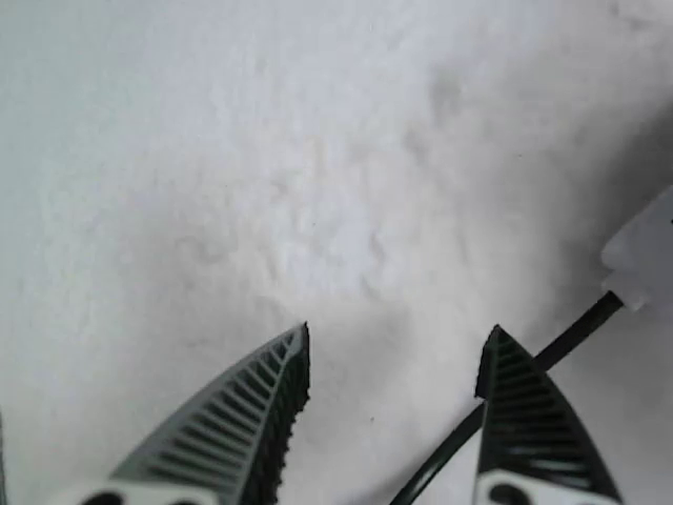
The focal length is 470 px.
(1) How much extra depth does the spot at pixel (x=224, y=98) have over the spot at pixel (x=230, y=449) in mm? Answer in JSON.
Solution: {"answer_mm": 133}
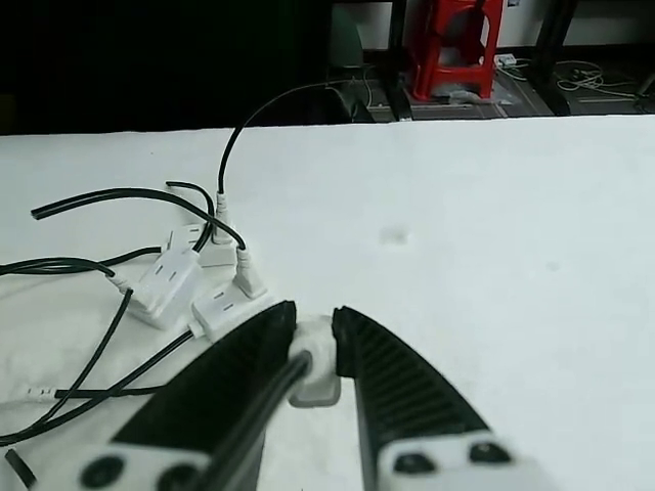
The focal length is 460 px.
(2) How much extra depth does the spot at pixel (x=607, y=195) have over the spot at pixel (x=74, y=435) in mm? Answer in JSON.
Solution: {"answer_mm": 147}
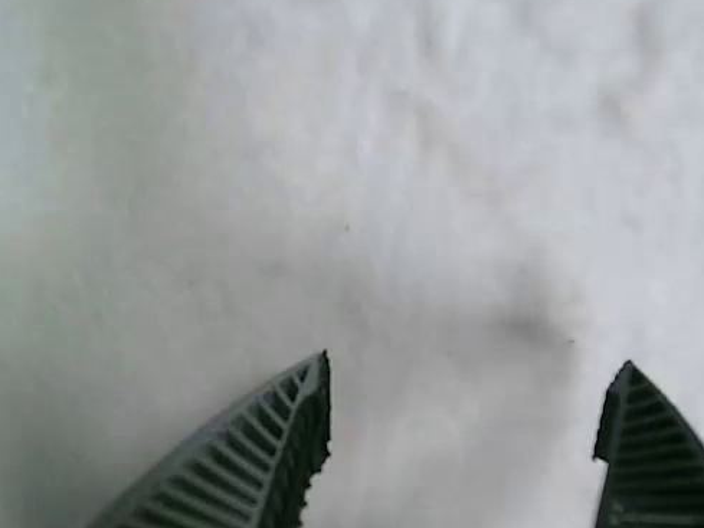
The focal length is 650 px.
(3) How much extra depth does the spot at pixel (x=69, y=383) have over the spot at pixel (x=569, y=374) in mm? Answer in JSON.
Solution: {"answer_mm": 31}
